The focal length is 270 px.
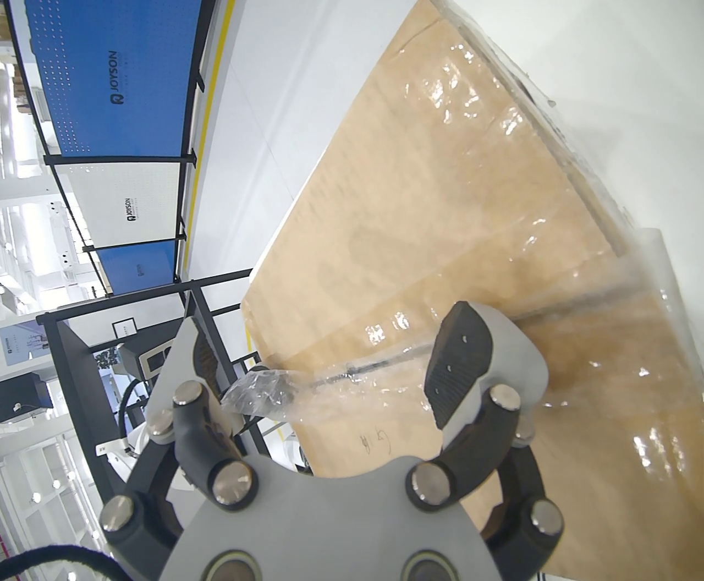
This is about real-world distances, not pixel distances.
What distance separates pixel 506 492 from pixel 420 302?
0.234 feet

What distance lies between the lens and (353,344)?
0.169 m

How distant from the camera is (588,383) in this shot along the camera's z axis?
0.081m

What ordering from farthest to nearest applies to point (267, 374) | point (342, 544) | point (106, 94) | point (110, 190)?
point (110, 190)
point (106, 94)
point (267, 374)
point (342, 544)

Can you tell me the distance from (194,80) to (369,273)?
2416 mm

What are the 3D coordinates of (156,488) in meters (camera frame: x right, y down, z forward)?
(-0.050, 0.052, 0.070)

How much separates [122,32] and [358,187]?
89.20 inches

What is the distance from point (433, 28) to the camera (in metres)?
0.086

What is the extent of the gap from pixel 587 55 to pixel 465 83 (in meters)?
0.175

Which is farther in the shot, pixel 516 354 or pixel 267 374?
pixel 267 374

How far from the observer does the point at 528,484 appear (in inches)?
2.74

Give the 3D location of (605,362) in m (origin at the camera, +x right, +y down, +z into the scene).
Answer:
(0.080, 0.021, 0.076)

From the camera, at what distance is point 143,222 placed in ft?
8.770

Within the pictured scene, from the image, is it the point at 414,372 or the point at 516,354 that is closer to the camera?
the point at 516,354

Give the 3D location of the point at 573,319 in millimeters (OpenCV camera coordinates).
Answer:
(72, 8, 80)

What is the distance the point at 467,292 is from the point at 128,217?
3333mm

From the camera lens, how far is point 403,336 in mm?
135

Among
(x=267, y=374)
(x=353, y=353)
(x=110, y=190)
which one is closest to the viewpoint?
(x=353, y=353)

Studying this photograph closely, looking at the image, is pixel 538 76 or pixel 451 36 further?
pixel 538 76

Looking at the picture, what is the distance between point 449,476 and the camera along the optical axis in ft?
0.199

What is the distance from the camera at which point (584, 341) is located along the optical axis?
79mm

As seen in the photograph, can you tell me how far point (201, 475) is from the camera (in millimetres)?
61
